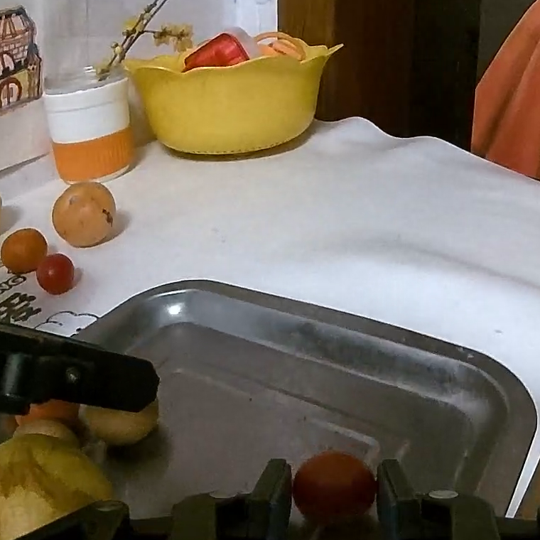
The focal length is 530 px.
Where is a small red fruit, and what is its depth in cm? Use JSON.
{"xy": [334, 488], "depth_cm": 13.8}
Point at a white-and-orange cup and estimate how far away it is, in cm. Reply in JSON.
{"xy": [92, 131], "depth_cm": 41.4}
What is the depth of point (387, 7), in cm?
59.2
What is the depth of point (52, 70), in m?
0.412
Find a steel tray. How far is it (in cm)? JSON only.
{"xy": [512, 395], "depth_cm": 19.5}
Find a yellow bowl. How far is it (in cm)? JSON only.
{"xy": [233, 100], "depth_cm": 42.2}
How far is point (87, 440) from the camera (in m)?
0.197
